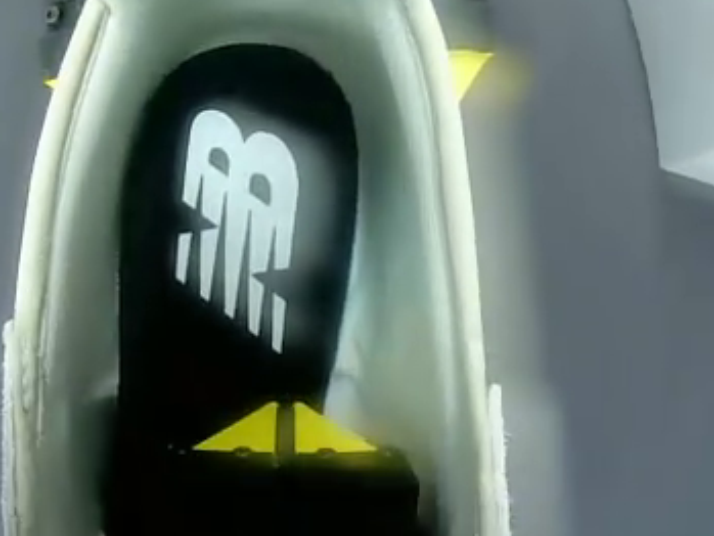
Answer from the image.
Q1. From where this photo was taken, how far away is the black insole at (246, 213)?
A1. 4.0 in

Q2. From where this photo was taken, how far away is point (320, 289)?
A2. 4.3 in

Q3. From where this photo was taken, how far away is point (17, 244)?
A3. 5.1 in

Q4. From where this photo was taken, how far away is point (567, 502)?
A4. 6.4 in

Q5. From where this photo was taken, how far away is point (551, 46)?
A5. 6.2 in

Q6. From where this photo was taken, how far away is point (301, 238)?
A6. 4.1 in

Q7. Work out how far point (602, 170) is from the camera's viewpoint.
A7. 6.3 in

